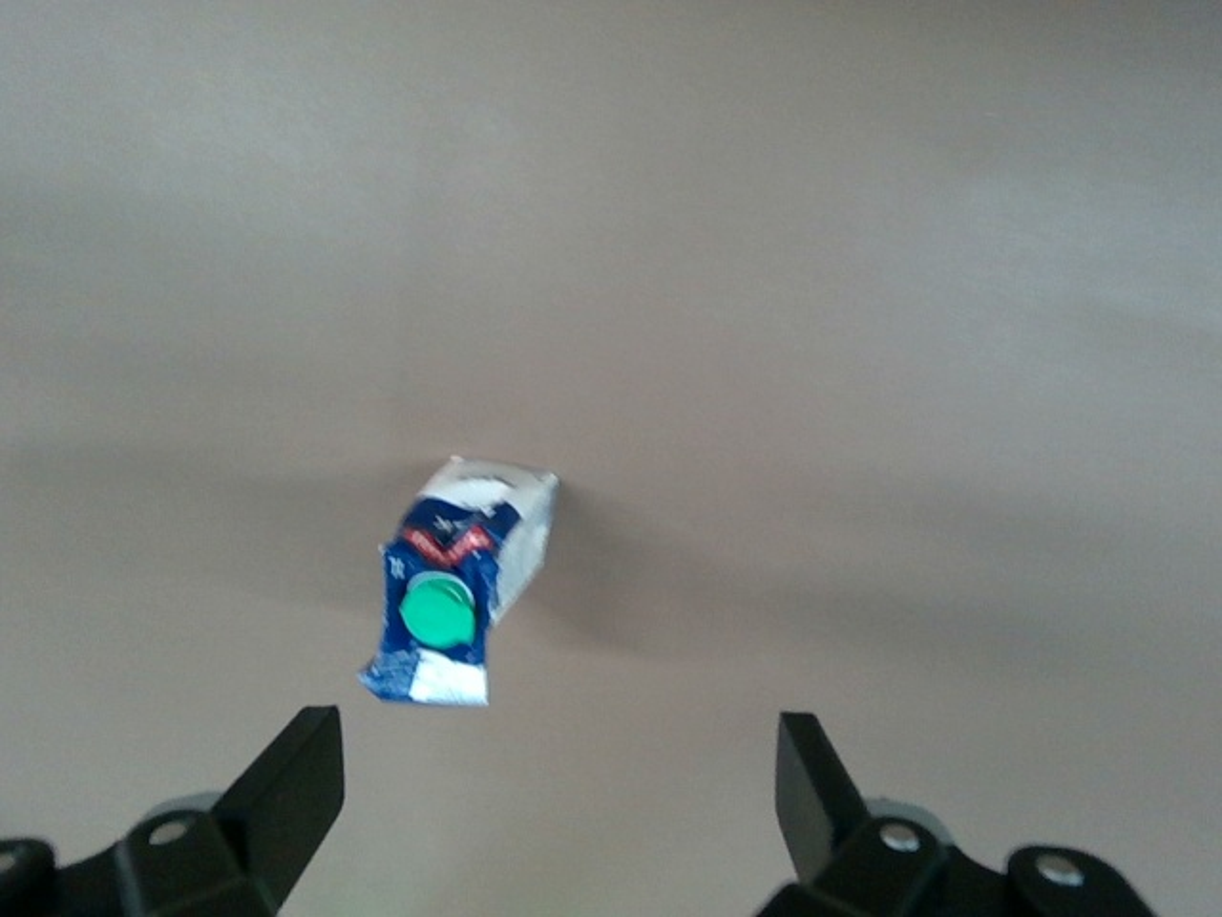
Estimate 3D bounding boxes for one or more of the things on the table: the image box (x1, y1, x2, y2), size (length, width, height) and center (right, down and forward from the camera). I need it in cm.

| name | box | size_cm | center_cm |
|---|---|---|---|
| blue snack packet | [359, 458, 558, 705] | [8.2, 6.9, 19.3] | [-7.8, 5.7, 44.1] |

